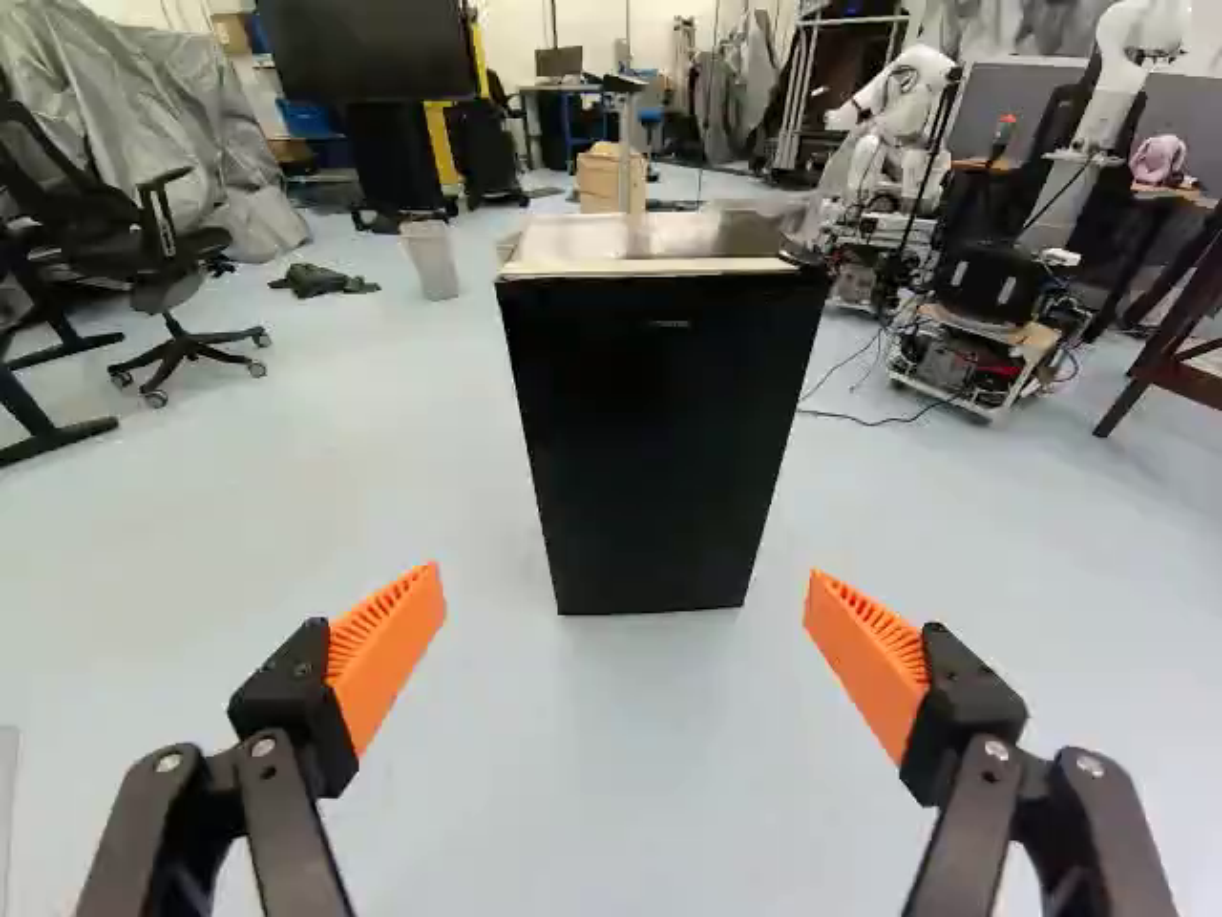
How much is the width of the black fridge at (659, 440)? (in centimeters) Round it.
45 centimeters

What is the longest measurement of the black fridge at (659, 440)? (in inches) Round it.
33 inches

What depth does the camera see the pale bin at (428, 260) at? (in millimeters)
2598 millimeters

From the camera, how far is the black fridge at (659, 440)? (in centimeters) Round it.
77 centimeters

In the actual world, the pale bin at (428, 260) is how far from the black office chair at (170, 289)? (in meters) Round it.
1.20 meters

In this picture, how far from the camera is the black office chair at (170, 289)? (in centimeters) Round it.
171 centimeters

